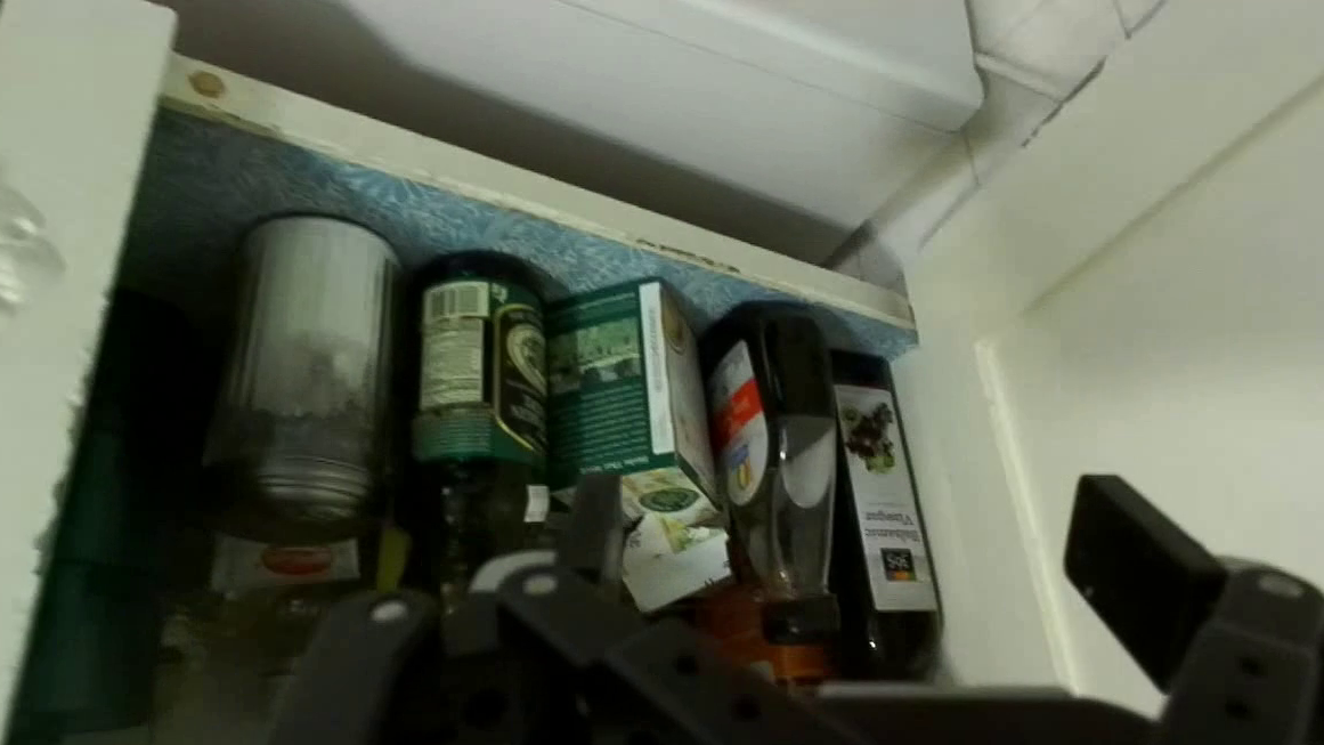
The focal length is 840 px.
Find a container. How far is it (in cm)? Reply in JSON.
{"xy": [294, 440], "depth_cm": 33.8}
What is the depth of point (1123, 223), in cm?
35.4
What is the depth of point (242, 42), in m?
0.423
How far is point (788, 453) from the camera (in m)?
0.438
